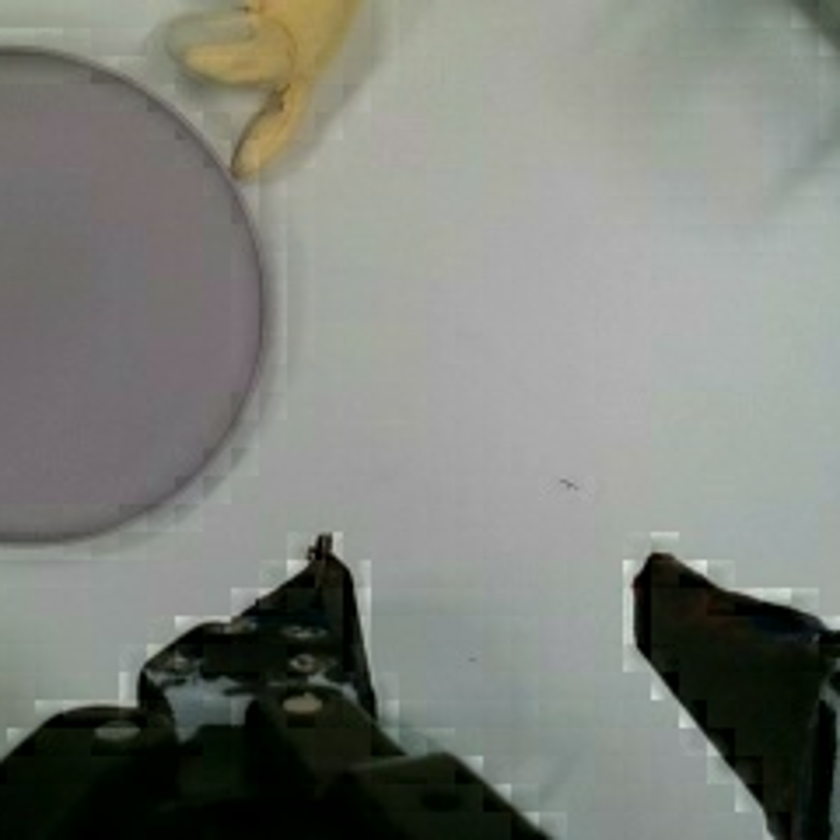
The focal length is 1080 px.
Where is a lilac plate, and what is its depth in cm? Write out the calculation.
Pixel: (19, 288)
Edges: (17, 50), (17, 540)
Size in pixels = 540 - 50 = 490 px
Actual size ≈ 21.0 cm
Distance = focal length × actual size / size in pixels = 1080 × 21.0 / 490 = 46.3 cm
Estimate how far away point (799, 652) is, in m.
0.13
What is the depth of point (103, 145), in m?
0.47
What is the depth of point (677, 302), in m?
0.51
